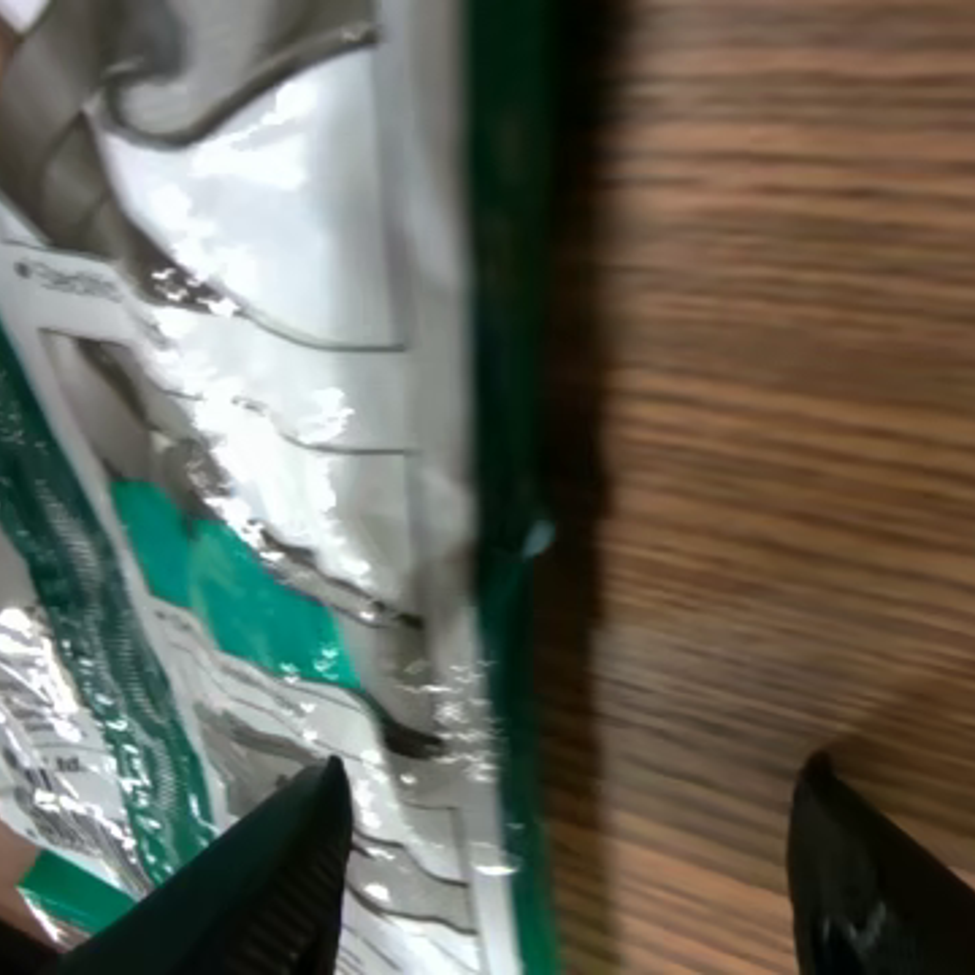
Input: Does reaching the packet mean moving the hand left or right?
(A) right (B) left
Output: B
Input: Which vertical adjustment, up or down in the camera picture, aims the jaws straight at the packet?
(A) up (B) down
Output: A
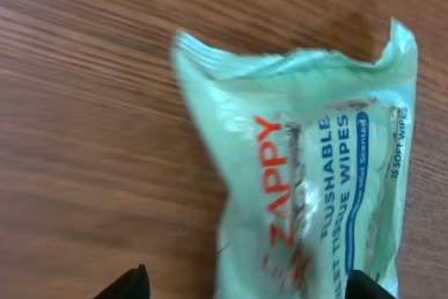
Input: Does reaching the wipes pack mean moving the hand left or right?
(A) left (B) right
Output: B
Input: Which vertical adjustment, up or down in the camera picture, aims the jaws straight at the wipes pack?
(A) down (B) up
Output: B
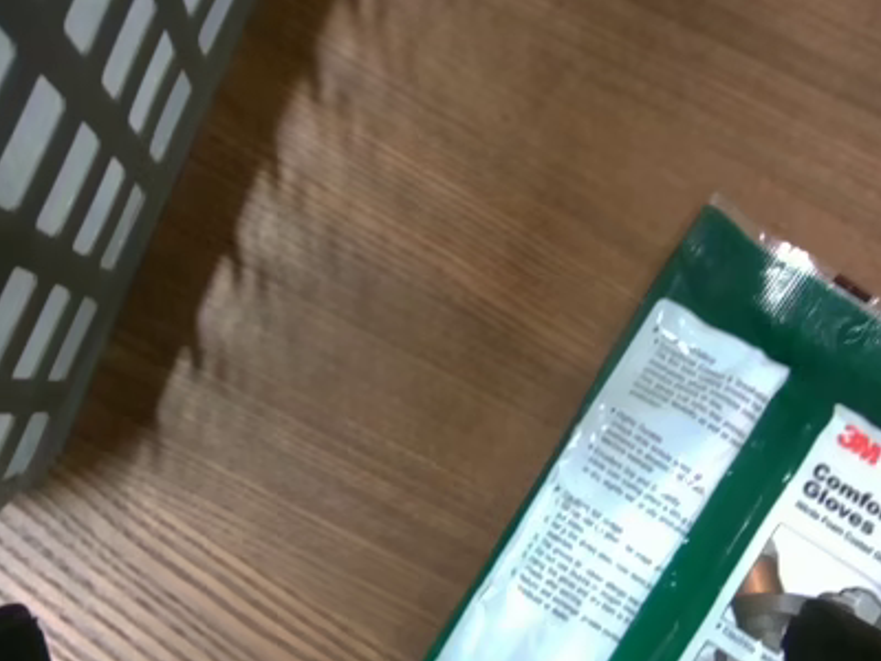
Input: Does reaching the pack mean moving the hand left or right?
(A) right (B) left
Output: A
